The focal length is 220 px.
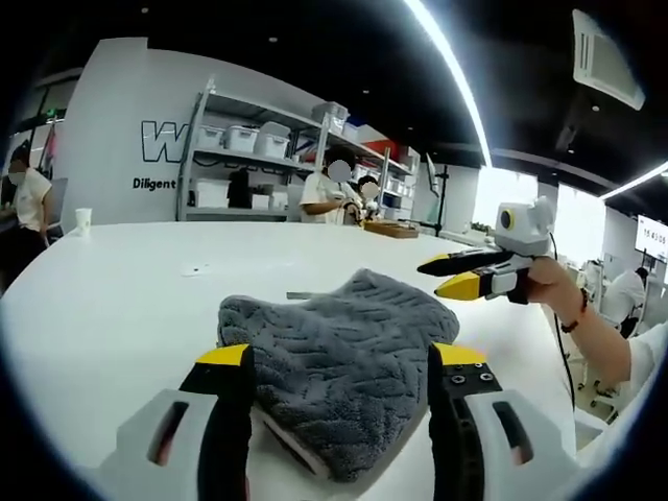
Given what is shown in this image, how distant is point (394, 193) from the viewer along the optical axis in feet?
13.404

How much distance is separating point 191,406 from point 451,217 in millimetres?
5677

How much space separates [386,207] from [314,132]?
2.215 metres

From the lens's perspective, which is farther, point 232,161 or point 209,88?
point 232,161

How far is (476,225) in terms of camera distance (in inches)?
126.01

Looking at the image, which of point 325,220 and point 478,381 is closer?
point 478,381

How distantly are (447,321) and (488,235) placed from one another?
354.1 centimetres

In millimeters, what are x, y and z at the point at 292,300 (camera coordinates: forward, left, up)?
(246, 53, -58)

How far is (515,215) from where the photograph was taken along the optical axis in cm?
20.7

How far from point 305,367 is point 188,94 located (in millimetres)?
2879

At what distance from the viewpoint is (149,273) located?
0.906 feet

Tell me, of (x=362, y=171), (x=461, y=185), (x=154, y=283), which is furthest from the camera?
(x=461, y=185)

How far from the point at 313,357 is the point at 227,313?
72 millimetres

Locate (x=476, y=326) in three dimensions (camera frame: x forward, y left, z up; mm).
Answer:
(301, -231, -127)

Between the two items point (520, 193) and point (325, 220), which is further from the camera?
point (520, 193)

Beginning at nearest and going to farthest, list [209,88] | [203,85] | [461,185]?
1. [209,88]
2. [203,85]
3. [461,185]

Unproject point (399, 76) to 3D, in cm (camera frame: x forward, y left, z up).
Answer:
(225.1, -83.3, 237.5)

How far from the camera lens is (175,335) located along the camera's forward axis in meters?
0.172

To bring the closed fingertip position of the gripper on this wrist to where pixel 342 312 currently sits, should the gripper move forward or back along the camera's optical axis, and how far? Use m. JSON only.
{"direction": "forward", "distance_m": 0.093}

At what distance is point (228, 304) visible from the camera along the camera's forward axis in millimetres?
154

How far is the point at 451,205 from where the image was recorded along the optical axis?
16.094 feet

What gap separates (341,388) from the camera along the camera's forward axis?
0.369ft

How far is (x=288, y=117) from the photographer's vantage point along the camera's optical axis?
2126 millimetres

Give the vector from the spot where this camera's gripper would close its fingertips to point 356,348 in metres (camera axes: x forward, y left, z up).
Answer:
(0.034, -0.016, -0.025)

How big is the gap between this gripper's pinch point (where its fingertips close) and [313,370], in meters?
0.032

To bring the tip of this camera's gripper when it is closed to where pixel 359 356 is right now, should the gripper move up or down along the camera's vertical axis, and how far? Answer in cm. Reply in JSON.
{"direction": "down", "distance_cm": 2.6}

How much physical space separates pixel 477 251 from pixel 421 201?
524.3 centimetres
